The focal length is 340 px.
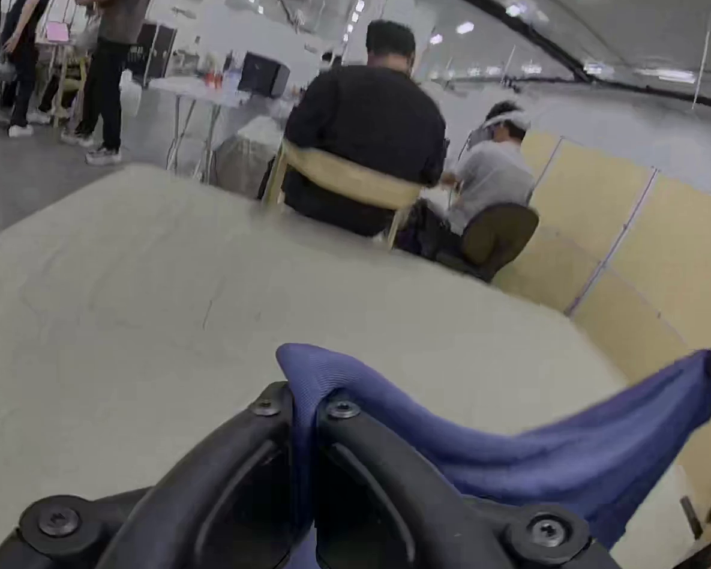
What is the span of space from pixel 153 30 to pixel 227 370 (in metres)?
6.791

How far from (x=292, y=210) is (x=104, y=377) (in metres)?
0.895

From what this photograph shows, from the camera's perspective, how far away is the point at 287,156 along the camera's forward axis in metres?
1.083

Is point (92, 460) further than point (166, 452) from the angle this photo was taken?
No

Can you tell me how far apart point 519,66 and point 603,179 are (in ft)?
19.328

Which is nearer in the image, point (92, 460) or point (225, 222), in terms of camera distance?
point (92, 460)

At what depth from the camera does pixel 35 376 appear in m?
0.309

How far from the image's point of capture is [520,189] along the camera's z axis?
1.561m

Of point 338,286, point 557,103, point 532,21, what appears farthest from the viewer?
point 557,103

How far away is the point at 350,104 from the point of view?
3.089 ft

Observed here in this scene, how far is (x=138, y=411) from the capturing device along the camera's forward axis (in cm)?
36.9

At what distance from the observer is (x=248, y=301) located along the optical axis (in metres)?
0.657

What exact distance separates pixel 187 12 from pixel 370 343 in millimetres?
7667

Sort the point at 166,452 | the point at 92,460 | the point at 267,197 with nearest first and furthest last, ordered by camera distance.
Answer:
the point at 92,460, the point at 166,452, the point at 267,197

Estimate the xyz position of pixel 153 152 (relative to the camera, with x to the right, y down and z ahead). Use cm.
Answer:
(-170.0, -108.6, 238.2)

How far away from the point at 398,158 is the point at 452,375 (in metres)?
0.697

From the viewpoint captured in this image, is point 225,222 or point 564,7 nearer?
point 225,222

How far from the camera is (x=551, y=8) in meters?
4.645

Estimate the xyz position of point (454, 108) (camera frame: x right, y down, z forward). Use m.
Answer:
(2.168, -3.561, 6.322)

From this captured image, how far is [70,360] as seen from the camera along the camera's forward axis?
1.185ft

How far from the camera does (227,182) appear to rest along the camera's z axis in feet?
6.212

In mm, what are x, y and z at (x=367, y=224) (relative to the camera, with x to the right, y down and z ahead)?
(46, -218, 1242)

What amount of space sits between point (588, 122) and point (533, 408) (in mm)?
7775
